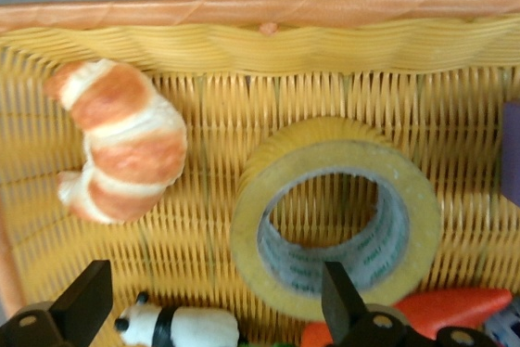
The straight-line distance between the gripper tips and the basket at pixel [424, 68] is 6 inches.
The arm's lateral step to align the jaws with the tape at pixel [386, 259] is 4 inches right.
